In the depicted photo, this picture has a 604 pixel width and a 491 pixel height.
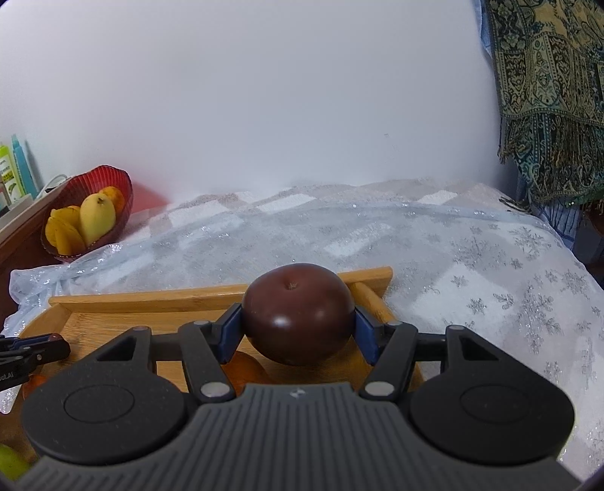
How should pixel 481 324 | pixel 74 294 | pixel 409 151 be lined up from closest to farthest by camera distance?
pixel 481 324 < pixel 74 294 < pixel 409 151

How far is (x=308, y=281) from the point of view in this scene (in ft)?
0.41

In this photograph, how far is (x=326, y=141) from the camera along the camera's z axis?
468 millimetres

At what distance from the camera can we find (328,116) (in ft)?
1.45

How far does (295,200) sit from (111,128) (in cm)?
42.5

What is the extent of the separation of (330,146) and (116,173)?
0.41m

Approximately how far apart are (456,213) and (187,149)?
467 mm

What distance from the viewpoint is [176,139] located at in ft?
1.56

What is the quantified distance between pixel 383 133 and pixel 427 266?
30.2 centimetres

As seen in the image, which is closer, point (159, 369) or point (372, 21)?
point (159, 369)

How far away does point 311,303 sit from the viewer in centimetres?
11.7

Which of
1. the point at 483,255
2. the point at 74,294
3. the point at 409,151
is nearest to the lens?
the point at 483,255

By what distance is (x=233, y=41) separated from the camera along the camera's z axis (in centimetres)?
37.4

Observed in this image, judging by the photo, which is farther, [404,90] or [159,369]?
[404,90]

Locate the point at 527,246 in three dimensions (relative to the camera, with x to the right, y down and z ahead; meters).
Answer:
(0.251, 0.005, 0.235)

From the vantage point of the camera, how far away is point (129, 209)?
1.409 ft

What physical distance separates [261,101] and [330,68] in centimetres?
12.9

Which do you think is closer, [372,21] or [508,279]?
[508,279]

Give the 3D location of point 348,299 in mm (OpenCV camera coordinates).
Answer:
(23, 27, 126)

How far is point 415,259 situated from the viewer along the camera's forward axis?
0.25 meters

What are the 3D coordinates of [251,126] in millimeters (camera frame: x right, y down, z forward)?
(-85, -201, 461)

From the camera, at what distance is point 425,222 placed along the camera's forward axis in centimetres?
30.5

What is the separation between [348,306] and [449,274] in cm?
14.9
